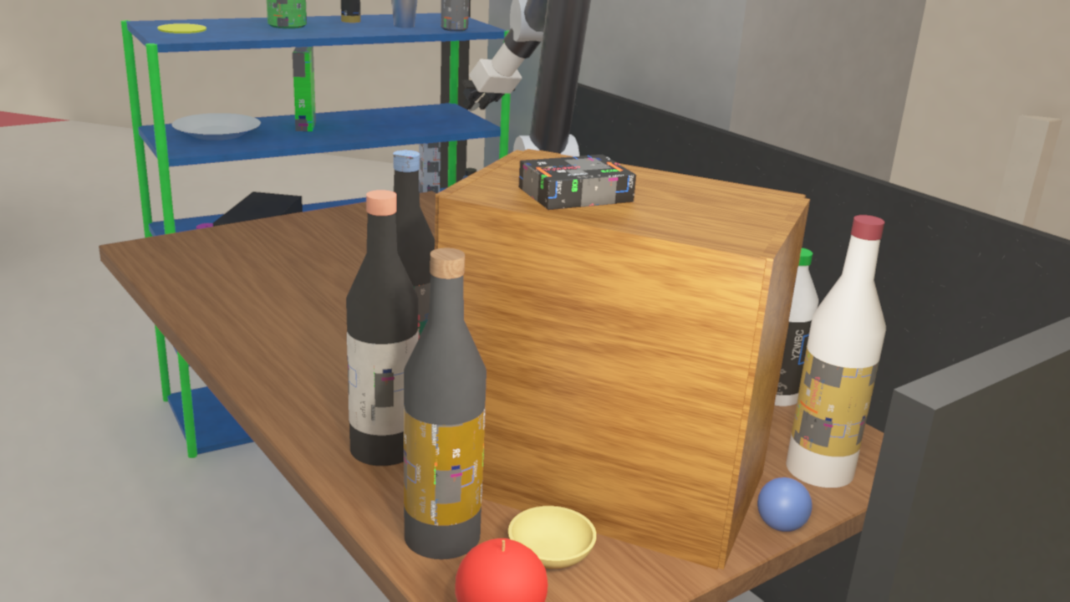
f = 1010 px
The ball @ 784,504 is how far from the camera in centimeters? The image puts the ball @ 784,504 at a depth of 100.9 cm.
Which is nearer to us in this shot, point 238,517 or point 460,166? From the camera's viewpoint, the closer of point 238,517 and point 460,166 is point 238,517.
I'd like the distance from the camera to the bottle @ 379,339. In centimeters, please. The bottle @ 379,339 lies at roughly 104.6 cm from the camera.
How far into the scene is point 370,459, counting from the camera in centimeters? The range from the camera to point 370,459 is 110.7 cm.
